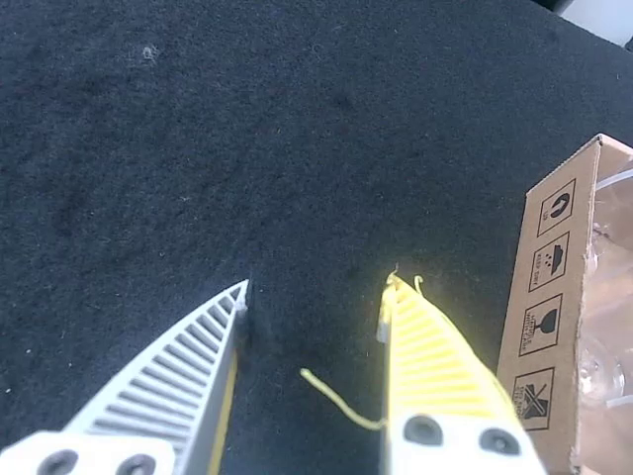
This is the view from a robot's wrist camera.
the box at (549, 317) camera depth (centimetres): 17.5
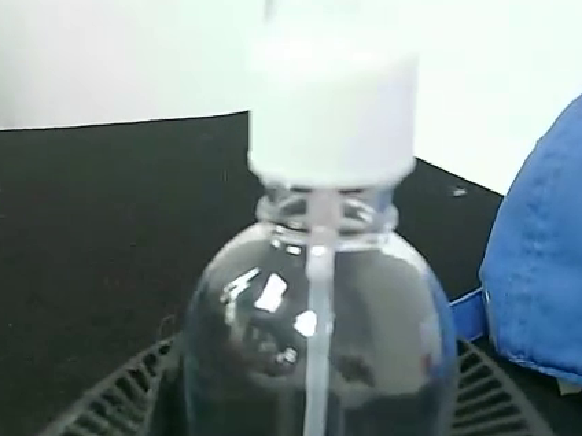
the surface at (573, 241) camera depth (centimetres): 21.6
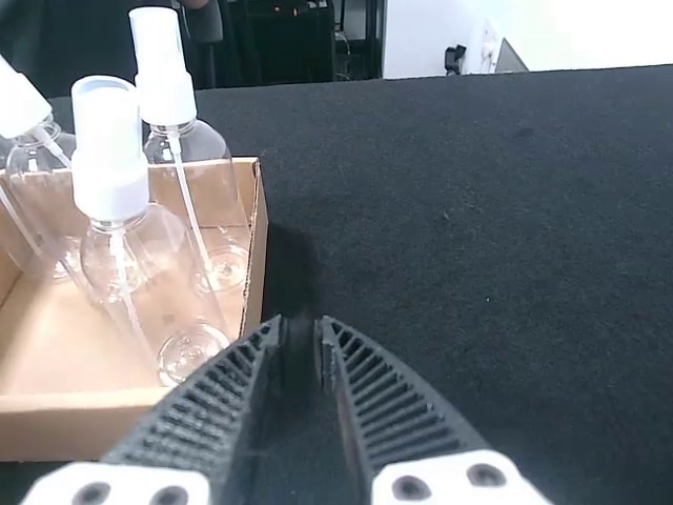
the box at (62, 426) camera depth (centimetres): 18.7
